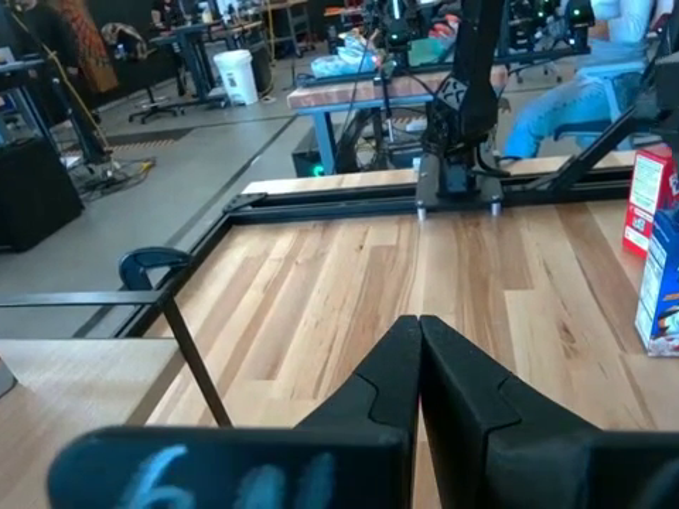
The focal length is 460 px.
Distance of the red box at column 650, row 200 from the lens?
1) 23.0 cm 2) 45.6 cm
2)
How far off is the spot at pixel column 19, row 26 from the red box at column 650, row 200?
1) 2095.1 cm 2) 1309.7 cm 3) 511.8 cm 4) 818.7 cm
3)
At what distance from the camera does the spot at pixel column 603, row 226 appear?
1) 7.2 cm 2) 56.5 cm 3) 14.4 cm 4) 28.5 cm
2)
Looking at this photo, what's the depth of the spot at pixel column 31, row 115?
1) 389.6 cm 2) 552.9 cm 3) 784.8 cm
1)
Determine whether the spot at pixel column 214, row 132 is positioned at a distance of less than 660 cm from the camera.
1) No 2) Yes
2)
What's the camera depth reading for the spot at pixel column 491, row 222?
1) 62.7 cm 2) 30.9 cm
1)
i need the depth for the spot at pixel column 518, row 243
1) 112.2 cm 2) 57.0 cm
2)
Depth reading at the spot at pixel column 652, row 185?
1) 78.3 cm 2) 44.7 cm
2)
